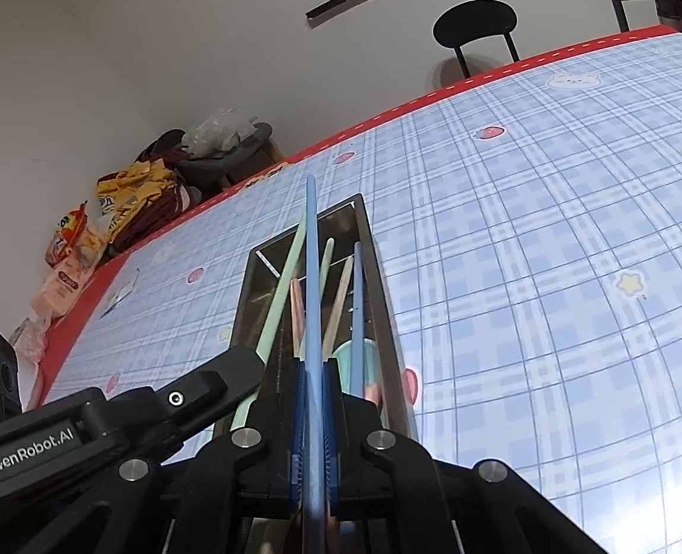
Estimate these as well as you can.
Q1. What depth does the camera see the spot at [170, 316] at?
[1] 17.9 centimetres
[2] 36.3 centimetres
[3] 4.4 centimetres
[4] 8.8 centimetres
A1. 2

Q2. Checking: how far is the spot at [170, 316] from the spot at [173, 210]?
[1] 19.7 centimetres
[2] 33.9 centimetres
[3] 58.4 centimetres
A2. 3

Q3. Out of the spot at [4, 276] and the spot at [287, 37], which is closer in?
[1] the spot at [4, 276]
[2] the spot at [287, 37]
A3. 1

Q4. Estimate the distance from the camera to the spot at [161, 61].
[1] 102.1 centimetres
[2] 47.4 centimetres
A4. 1

